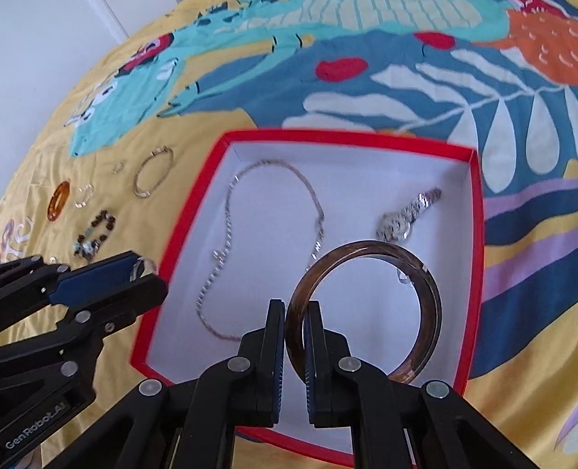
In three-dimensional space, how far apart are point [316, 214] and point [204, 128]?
7.2 inches.
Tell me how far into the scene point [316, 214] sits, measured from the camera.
8.5 inches.
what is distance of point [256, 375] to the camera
3.1 inches.
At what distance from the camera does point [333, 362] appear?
3.3 inches.
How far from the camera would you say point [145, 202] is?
11.3 inches.
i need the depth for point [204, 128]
12.0 inches.
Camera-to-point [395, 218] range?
7.5 inches.
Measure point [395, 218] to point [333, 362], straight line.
5.3 inches.
